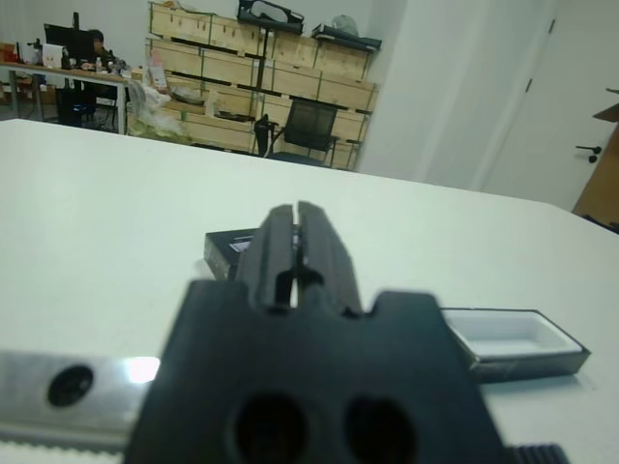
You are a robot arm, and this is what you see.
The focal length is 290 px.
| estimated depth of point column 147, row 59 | 8.3 ft |
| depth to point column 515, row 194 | 7.4 ft |
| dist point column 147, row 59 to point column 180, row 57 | 0.9 ft |
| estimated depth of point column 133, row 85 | 7.2 ft |
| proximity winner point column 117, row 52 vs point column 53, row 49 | point column 53, row 49 |
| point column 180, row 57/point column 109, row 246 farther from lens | point column 180, row 57 |
